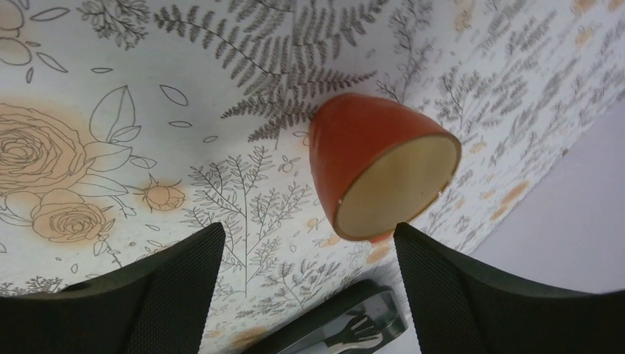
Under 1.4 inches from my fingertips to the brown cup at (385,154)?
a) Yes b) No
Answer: b) No
